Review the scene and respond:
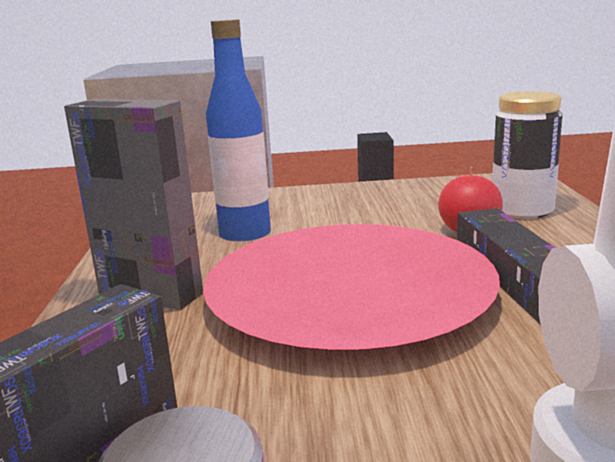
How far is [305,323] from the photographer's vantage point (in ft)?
1.667

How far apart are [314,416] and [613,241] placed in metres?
0.212

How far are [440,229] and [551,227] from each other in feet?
0.391

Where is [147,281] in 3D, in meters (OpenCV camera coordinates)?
(-0.140, 0.044, 0.555)

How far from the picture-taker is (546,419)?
1.093 ft

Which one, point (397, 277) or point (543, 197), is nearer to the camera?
point (397, 277)

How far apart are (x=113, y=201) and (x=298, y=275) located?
0.591ft

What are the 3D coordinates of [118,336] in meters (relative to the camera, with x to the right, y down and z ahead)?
(-0.104, 0.057, 0.347)

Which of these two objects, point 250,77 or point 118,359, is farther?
point 250,77

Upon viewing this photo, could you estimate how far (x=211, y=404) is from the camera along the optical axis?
0.420 metres

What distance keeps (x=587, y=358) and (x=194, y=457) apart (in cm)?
19.5

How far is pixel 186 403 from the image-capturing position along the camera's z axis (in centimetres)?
42.2

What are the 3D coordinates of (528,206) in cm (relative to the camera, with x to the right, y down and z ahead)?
(24.6, -2.7, 70.5)

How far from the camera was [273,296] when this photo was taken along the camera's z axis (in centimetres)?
55.7

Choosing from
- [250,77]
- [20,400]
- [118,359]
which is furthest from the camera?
[250,77]

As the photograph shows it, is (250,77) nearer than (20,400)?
No

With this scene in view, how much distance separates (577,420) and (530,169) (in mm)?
413

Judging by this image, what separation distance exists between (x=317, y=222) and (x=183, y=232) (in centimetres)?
23.4

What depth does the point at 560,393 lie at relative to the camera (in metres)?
0.353

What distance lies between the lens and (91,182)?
543 mm

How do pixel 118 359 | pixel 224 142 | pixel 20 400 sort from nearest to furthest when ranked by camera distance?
pixel 20 400 → pixel 118 359 → pixel 224 142

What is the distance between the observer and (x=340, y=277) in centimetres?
58.7

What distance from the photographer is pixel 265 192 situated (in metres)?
0.701
